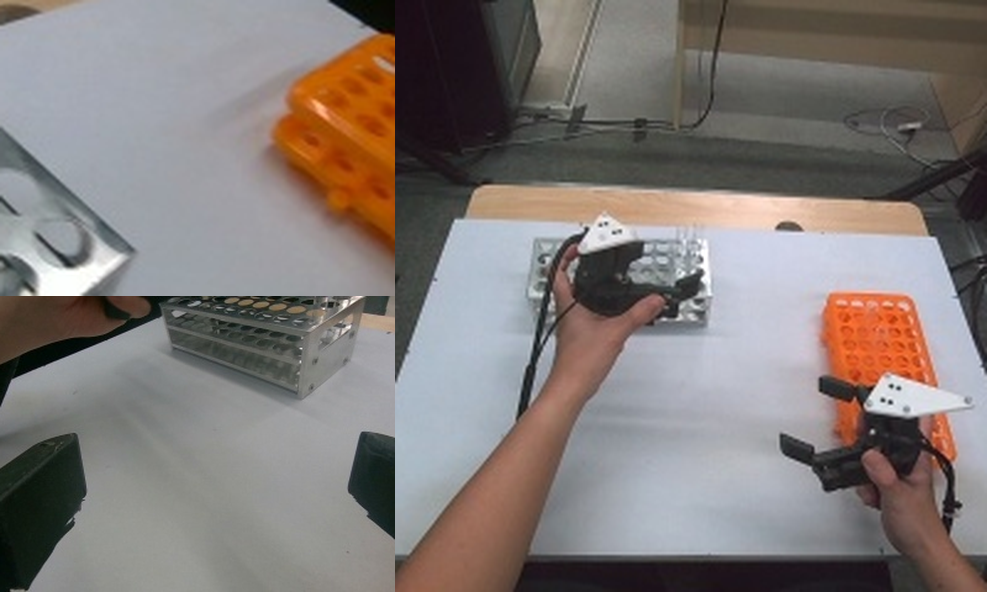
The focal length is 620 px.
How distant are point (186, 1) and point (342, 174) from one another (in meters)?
0.19

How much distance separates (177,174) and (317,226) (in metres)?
0.08

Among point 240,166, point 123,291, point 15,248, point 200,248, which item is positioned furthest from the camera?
point 240,166

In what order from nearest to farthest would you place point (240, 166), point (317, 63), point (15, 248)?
1. point (15, 248)
2. point (240, 166)
3. point (317, 63)

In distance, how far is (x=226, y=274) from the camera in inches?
11.73

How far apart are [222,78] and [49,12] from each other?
0.12 meters

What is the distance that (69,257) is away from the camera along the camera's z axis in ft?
0.62

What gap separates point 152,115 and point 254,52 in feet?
0.39

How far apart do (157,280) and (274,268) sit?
6.2cm

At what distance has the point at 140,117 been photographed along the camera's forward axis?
35.7cm

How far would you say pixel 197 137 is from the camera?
361mm

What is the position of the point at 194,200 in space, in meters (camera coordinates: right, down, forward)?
(-0.003, 0.027, 0.324)

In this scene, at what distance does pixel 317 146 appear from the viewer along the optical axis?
359 millimetres

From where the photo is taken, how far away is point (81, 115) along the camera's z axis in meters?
0.34

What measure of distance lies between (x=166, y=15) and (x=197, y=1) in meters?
0.04

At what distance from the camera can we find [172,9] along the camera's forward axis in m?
0.46

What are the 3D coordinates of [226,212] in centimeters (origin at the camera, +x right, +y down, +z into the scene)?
(1.3, 3.2, 32.7)

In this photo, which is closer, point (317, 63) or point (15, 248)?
point (15, 248)

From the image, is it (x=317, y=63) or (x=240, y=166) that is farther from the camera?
(x=317, y=63)

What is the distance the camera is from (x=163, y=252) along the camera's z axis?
294 mm

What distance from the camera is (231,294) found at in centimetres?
29.1

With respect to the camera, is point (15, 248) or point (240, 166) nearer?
point (15, 248)

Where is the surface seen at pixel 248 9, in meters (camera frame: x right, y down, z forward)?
(0.038, -0.108, 0.495)
